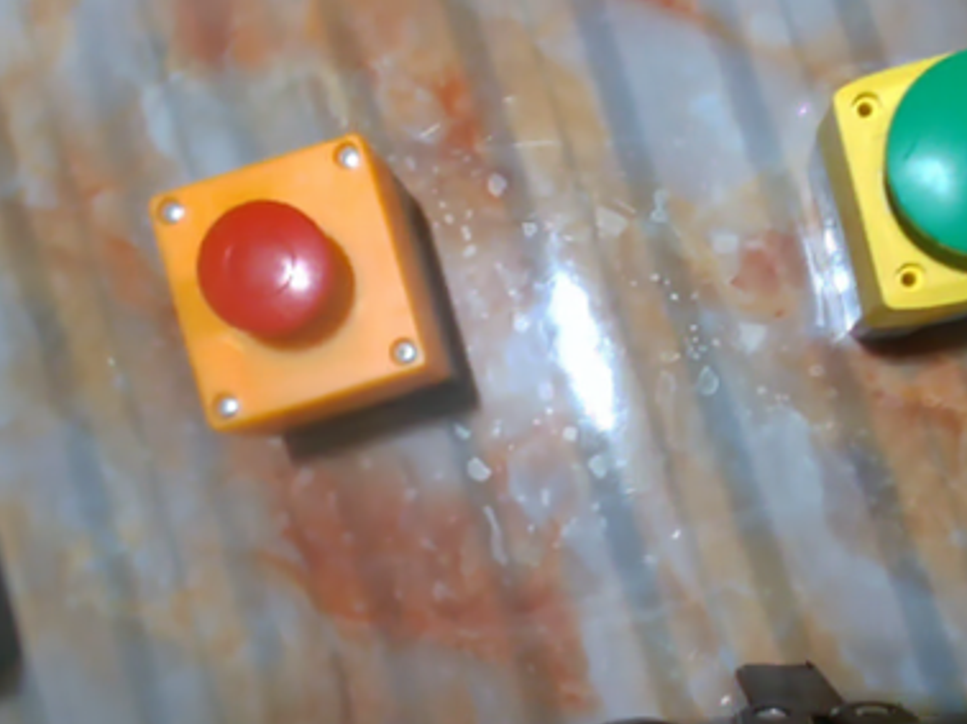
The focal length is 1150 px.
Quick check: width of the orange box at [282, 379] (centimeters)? 7.8 cm
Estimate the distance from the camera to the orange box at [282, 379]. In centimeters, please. Roughly 35.9 cm from the viewpoint.
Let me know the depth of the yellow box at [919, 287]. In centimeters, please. 34.5 cm or so.
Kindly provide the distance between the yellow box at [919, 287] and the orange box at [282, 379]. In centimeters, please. About 19.6 cm apart.
